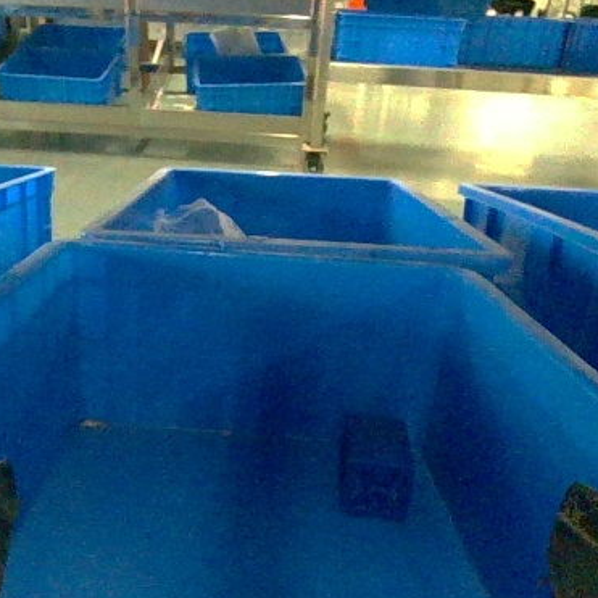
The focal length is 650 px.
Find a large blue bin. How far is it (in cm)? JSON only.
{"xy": [308, 228], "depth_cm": 95.8}
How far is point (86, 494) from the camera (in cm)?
46.2
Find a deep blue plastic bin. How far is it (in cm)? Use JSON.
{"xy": [589, 249], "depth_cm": 56.4}
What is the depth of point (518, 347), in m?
0.372
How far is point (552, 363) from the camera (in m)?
0.332
